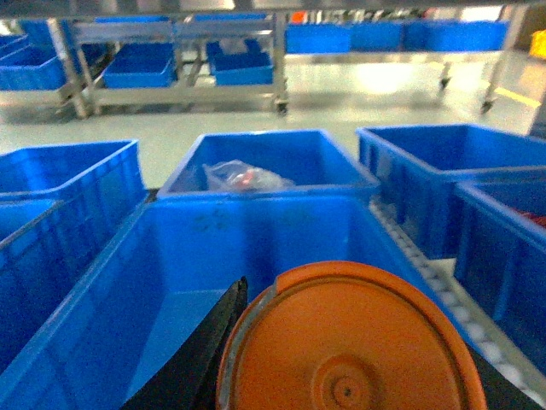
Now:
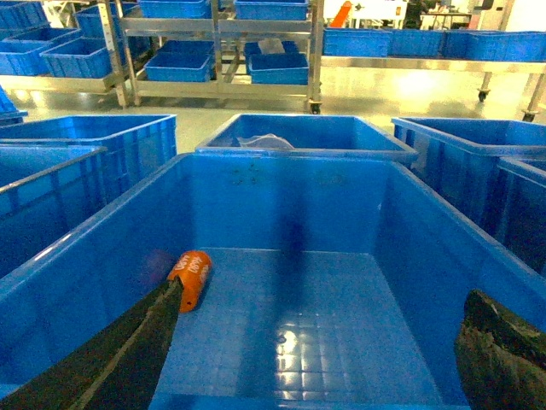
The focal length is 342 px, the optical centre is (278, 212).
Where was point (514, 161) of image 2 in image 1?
[468, 187]
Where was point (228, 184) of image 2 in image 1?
[193, 231]
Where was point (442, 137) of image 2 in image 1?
[403, 158]
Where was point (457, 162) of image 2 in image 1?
[418, 184]
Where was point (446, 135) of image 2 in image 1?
[407, 156]
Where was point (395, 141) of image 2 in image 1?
[358, 168]
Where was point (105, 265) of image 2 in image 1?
[67, 366]
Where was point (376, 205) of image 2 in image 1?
[342, 239]
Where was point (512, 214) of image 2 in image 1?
[470, 238]
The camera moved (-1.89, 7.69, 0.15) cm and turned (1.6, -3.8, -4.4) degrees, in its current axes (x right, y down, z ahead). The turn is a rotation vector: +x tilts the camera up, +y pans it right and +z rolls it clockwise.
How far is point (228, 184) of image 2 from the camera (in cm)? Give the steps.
In image 1: (193, 231)
Lens distortion: small
Without the rotation = (193, 231) rotated by (-1.6, 3.8, 4.4) degrees = (215, 235)
Disparity in y = 235 − 184 = 51 px
Pixels from centre = 235 − 212 = 23 px
Depth = (focal length × move down − pixels from centre × move ahead) ÷ disparity = (342 × 7.69 − 23 × 0.15) ÷ 51 = (2629.98 − 3.45) ÷ 51 = 2626.53 ÷ 51 = 51.5 cm
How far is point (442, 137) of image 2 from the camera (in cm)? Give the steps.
In image 1: (403, 158)
Lens distortion: small
Without the rotation = (403, 158) rotated by (-1.6, 3.8, 4.4) degrees = (432, 177)
Disparity in y = 177 − 137 = 40 px
Pixels from centre = 177 − 212 = -35 px
Depth = (focal length × move down − pixels from centre × move ahead) ÷ disparity = (342 × 7.69 − (-35) × 0.15) ÷ 40 = (2629.98 − (-5.25)) ÷ 40 = 2635.23 ÷ 40 = 65.9 cm
